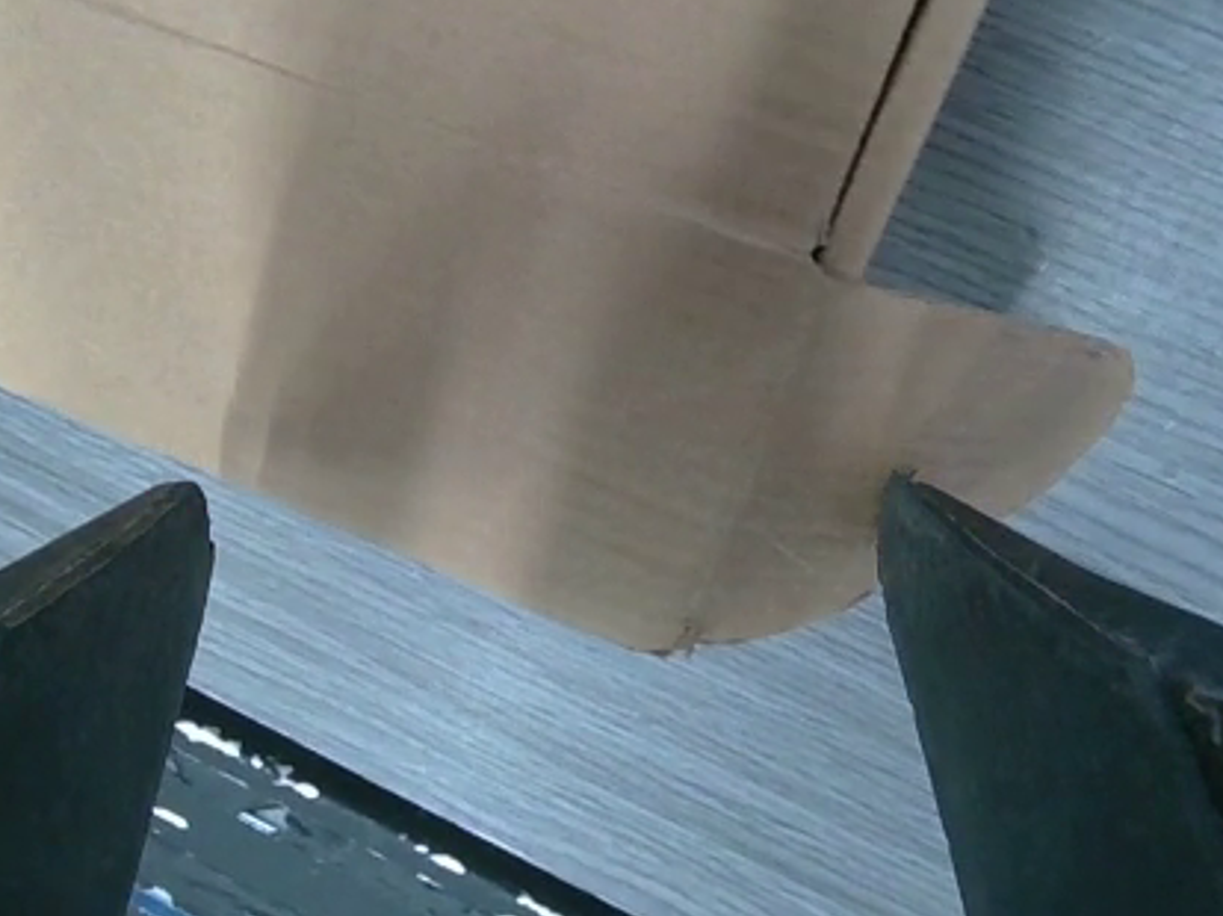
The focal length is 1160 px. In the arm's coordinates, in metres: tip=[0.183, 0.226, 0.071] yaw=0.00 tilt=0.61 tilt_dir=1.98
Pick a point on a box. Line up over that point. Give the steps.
Box: at (376, 69)
Where the gripper would land: (531, 501)
Error right in the image ≈ -0.015 m
Error up in the image ≈ 0.054 m
Image right, in the arm's axes = (cos(yaw), sin(yaw)) = (cos(0.00), sin(0.00)) = (1.000, 0.000)
Image up, in the arm's axes = (-sin(yaw), cos(yaw)) = (0.000, 1.000)
Move = error right * image right + error up * image up = -0.015 * (1.000, 0.000) + 0.054 * (0.000, 1.000) = (-0.015, 0.054) m
New position = tip + move = (0.183, 0.226) + (-0.015, 0.054) = (0.168, 0.280) m
Length of the move = sqrt((-0.015)^2 + 0.054^2) = 0.056 m
Lined up to begin with (within 0.02 m)? 0.056 >= 0.02, so no
